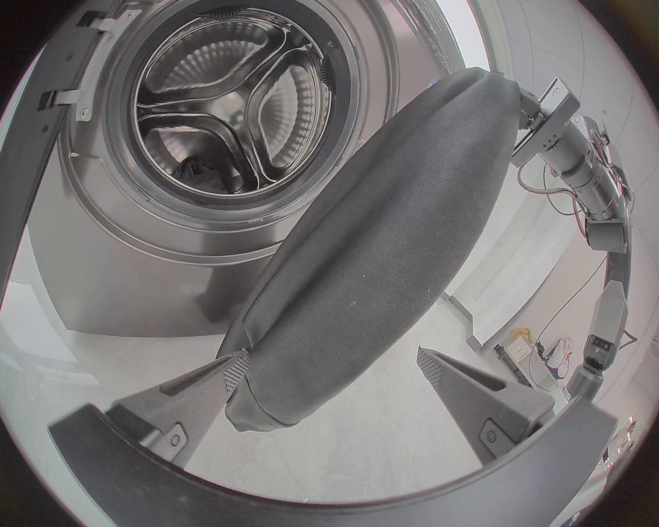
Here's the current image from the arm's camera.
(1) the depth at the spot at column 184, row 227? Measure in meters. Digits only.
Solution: 0.194
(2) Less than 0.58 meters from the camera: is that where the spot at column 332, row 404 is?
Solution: yes
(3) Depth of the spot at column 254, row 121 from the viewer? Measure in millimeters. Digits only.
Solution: 352
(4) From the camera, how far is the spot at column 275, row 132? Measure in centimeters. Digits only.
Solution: 41.3
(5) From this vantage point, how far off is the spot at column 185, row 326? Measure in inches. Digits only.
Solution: 11.7
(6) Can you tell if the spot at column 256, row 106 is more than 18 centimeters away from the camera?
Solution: yes
